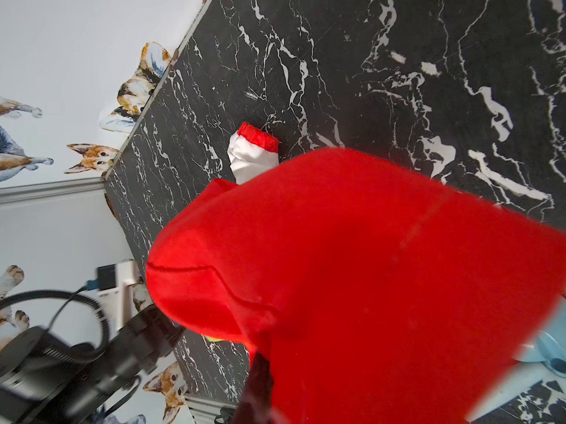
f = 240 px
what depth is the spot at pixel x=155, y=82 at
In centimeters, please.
Approximately 53.8 centimeters.
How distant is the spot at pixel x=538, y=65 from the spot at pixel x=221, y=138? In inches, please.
Close to 15.9 inches.
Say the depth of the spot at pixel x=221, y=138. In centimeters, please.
44.0 centimeters, roughly.
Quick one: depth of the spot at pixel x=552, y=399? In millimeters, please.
Somewhere near 258 millimeters.
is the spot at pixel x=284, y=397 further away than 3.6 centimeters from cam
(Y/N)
Y
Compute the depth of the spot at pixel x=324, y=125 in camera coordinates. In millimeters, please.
I'd say 327 millimeters.
